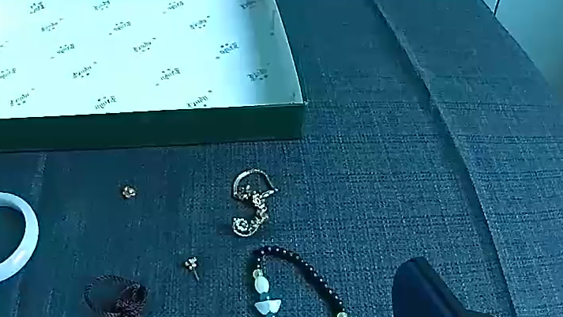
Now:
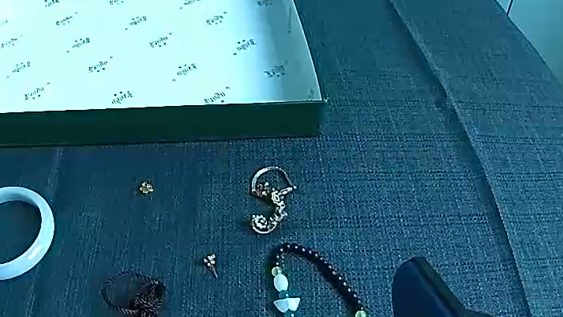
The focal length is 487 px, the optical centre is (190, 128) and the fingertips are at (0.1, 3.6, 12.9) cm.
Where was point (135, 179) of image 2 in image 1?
[118, 183]
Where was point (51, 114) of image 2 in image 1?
[36, 120]
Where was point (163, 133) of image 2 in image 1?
[146, 138]
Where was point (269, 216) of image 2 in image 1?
[250, 219]
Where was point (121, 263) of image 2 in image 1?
[104, 267]
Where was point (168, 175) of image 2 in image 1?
[150, 179]
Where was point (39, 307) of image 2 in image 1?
[23, 310]
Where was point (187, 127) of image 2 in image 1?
[169, 132]
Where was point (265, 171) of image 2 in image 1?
[247, 174]
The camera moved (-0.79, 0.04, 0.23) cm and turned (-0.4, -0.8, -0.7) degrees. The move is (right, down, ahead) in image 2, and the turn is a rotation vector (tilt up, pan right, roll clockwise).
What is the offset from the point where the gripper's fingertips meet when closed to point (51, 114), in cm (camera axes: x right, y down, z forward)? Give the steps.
Same point in image 1: (36, 120)
Lens distortion: small
Without the rotation = (36, 120) rotated by (0.4, 0.8, 0.7) degrees = (44, 115)
Parallax in x = 44 − 51 = -7 px, too small to triangulate
Estimated depth ≈ 32.5 cm
Right of the camera ≈ -9.6 cm
Down from the camera ≈ -1.0 cm
From the fingertips = (right, down, depth) − fingertips = (-9.6, -1.0, 32.5) − (0.1, 3.6, 12.9) = (-9.7, -4.6, 19.6) cm
Would closing now pinch that exact spot? no
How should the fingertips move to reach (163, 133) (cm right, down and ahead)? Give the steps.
Same point in image 1: (146, 138)
Lens distortion: too large to triangulate
Estimated depth ≈ 33.8 cm
Right of the camera = (x − centre x) × depth / focal length = (163 − 190) × 33.8 / 487 = -1.9 cm
Down from the camera = (y − centre y) × depth / focal length = (133 − 128) × 33.8 / 487 = 0.3 cm
From the fingertips = (right, down, depth) − fingertips = (-1.9, 0.3, 33.8) − (0.1, 3.6, 12.9) = (-2.0, -3.3, 20.9) cm
Would closing now pinch that exact spot? no
